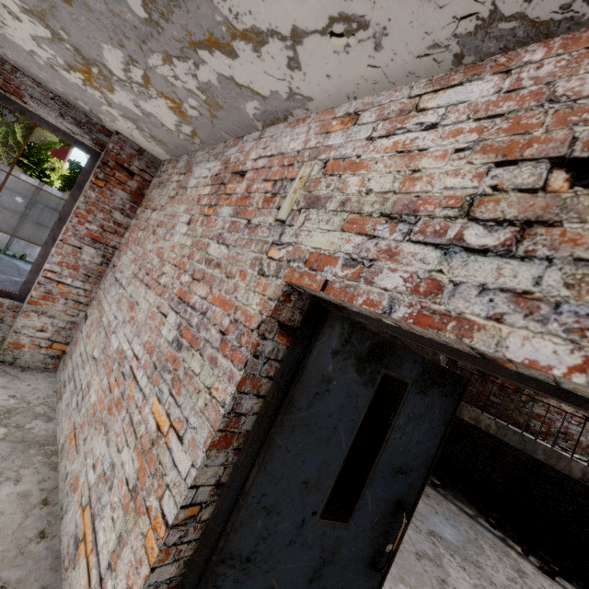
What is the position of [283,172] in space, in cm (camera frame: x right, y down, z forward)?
(-6, -72, 174)

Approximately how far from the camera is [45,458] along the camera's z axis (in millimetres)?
2574

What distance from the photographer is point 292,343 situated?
1.49 meters

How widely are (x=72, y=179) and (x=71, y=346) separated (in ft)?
68.7

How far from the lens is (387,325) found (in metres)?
1.17

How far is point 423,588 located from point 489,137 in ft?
14.2

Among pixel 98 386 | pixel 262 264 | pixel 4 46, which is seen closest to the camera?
pixel 262 264

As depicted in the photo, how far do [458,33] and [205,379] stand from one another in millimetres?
1775

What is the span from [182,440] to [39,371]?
3.58m

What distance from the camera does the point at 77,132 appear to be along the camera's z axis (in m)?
3.64

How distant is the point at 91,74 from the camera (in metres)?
2.56

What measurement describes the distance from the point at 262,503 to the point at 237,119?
2487 millimetres

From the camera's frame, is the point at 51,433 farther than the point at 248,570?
Yes

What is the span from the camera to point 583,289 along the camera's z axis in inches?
26.2

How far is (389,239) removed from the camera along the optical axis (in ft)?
3.50

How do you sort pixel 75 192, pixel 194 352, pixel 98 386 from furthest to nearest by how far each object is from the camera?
pixel 75 192, pixel 98 386, pixel 194 352

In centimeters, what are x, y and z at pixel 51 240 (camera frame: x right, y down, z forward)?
(-315, -70, 383)

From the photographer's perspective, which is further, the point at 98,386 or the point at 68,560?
the point at 98,386

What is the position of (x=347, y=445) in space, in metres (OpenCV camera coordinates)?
(0.30, 0.85, 1.65)

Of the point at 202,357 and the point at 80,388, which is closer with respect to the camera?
the point at 202,357

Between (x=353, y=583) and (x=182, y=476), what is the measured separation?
1327 millimetres

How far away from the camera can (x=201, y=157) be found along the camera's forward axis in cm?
294

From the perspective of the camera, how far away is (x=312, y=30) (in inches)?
49.6
